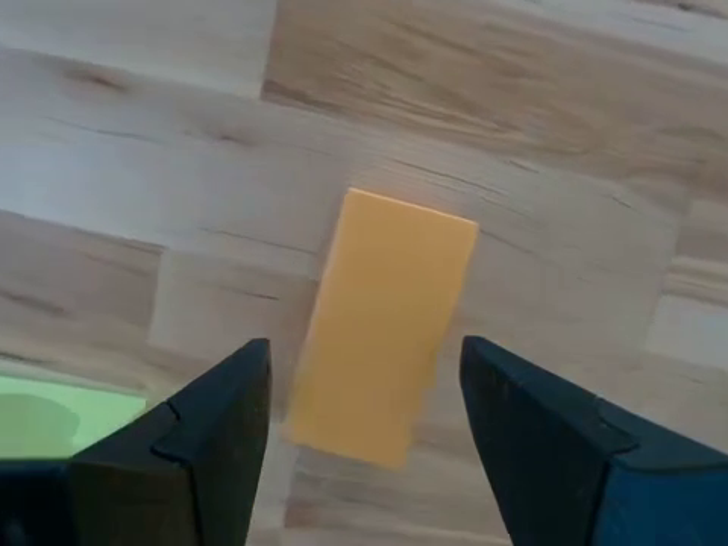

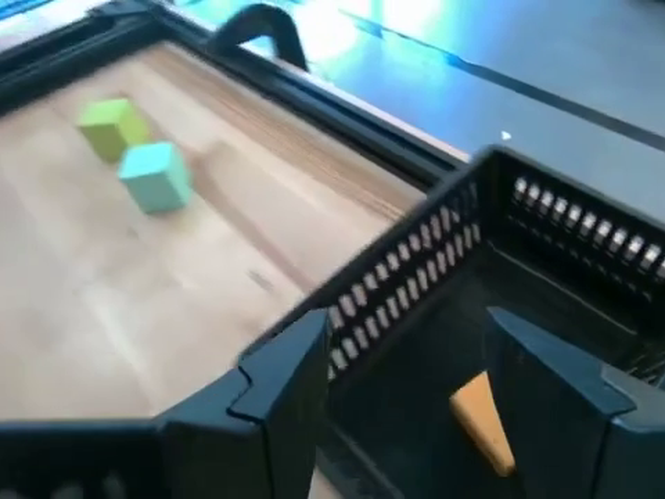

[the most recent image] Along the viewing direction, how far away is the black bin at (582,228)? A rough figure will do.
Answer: ~20 centimetres
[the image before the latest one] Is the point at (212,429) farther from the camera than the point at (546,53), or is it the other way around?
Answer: The point at (546,53)
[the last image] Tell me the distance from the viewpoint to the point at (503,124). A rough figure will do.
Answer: ~166 centimetres
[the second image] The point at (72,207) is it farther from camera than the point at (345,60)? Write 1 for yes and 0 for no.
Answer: 0
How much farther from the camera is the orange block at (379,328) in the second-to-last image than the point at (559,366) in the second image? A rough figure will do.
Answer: 5 centimetres
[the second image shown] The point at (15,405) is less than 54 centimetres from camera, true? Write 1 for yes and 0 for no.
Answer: 1
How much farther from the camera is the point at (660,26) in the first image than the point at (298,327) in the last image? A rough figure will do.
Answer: 4 centimetres
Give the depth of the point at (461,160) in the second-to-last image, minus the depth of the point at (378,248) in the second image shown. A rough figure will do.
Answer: -5 centimetres
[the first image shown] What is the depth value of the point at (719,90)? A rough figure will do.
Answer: ~14 centimetres
